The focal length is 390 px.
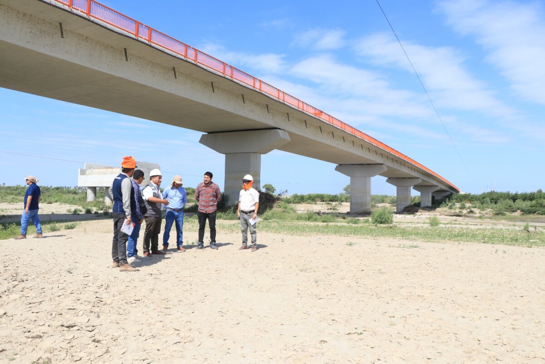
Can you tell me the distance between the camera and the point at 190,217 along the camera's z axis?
23031 mm

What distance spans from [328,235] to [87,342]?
37.7ft

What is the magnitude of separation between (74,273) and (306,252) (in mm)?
5383

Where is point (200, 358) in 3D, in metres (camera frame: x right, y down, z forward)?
(-0.71, 1.75, 3.87)

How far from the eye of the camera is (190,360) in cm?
382

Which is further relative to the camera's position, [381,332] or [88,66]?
[88,66]

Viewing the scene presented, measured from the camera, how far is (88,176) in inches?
1837

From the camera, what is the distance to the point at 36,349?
387cm

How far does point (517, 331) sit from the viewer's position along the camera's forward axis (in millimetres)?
4652

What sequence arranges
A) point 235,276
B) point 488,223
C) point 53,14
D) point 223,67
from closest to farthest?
point 235,276, point 53,14, point 223,67, point 488,223

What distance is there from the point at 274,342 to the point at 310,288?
2.17 meters

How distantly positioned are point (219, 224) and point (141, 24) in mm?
9357

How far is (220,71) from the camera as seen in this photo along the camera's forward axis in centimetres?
1966

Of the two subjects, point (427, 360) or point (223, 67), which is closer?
point (427, 360)

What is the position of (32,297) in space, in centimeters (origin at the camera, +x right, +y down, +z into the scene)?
(-314, 151, 511)

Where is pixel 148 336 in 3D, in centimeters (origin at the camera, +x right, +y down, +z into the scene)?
(-136, 170, 429)

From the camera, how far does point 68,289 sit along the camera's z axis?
5523mm

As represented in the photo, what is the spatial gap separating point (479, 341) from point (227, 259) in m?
5.36

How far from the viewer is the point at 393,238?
14203 mm

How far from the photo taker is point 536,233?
1731cm

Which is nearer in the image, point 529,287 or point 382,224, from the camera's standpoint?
point 529,287

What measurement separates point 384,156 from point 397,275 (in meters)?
40.3

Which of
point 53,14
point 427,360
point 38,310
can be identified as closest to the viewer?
point 427,360
